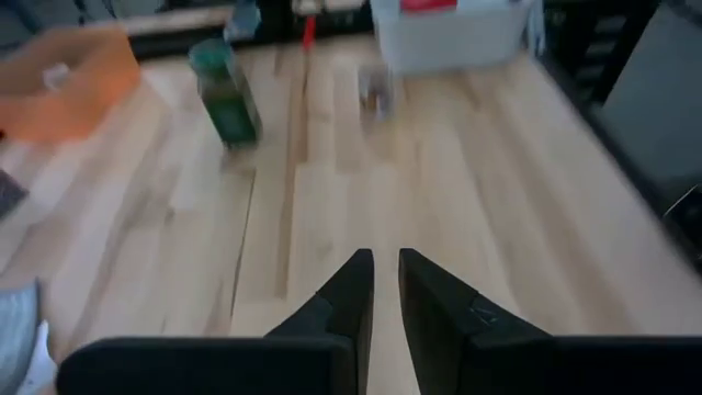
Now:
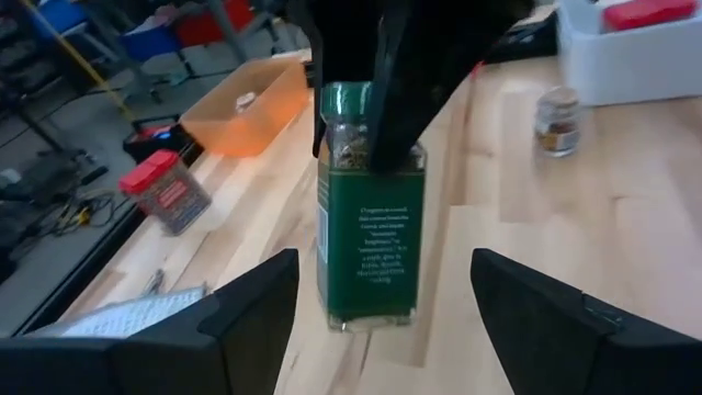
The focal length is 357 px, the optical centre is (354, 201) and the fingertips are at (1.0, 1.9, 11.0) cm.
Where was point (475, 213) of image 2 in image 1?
[317, 169]
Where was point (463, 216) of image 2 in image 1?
[308, 173]
